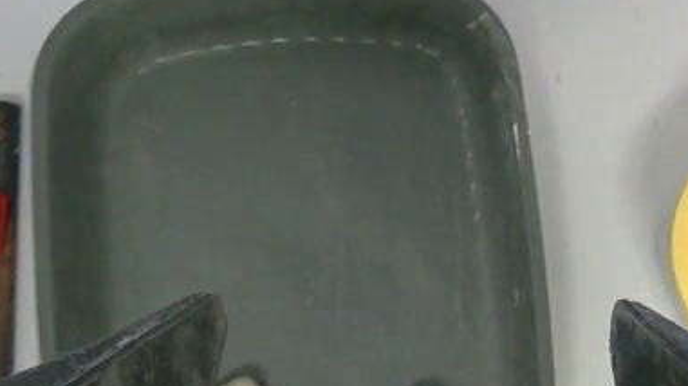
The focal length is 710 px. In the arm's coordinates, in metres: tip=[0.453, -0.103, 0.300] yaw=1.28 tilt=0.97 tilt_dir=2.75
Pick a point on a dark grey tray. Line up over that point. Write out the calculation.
Dark grey tray: at (293, 141)
Where the gripper would land: (386, 304)
Error right in the picture ≈ -0.056 m
Error up in the picture ≈ 0.098 m
Picture right, in the arm's axes = (cos(yaw), sin(yaw)) = (cos(1.28), sin(1.28)) = (0.287, 0.958)
Picture up, in the arm's axes = (-sin(yaw), cos(yaw)) = (-0.958, 0.287)
Move = error right * picture right + error up * picture up = -0.056 * (0.287, 0.958) + 0.098 * (-0.958, 0.287) = (-0.110, -0.026) m
Target = tip + move = (0.453, -0.103) + (-0.110, -0.026) = (0.343, -0.129) m
Distance to move = sqrt((-0.110)^2 + (-0.026)^2) = 0.113 m
Lined up before moving (within 0.02 m)? 0.113 >= 0.02, so no
